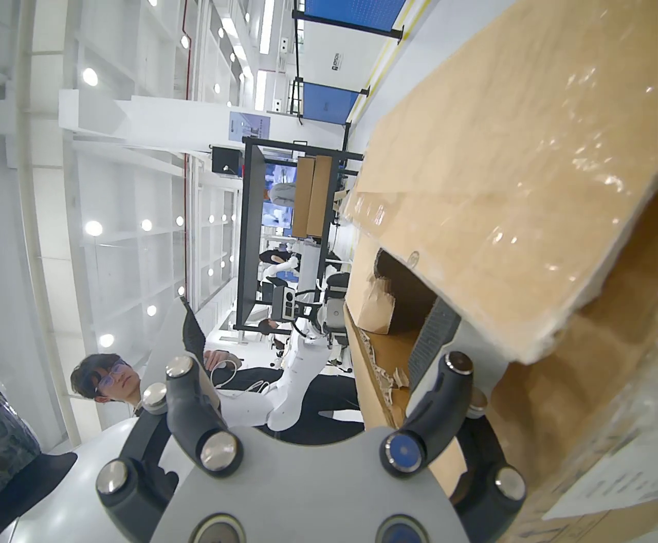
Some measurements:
From where the picture was taken, the point at <146, 434> is about 7.5 cm away.
Comparing the point at <325, 214> with the point at <122, 275>, the nearer to the camera is the point at <325, 214>.
Of the two, the point at <112, 479> and the point at <71, 399>, the one nearest the camera is the point at <112, 479>.
Relative to the camera, the point at <413, 480> sits at a depth of 6.0 cm.
The z-distance from the camera to the point at <483, 378> is 8.1 cm.
Measured in 3D, the distance from the point at <325, 214> to the point at <146, 434> is 92.0 cm.
